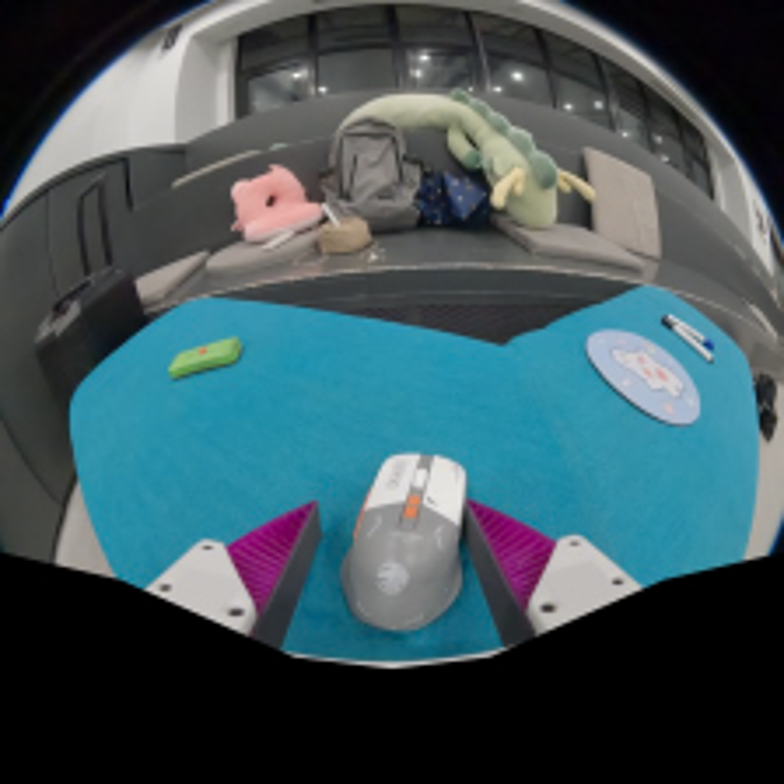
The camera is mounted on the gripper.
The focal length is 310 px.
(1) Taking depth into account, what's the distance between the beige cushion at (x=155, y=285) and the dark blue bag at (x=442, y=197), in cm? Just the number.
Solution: 100.4
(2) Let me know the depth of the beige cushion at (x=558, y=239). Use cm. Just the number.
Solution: 74.9
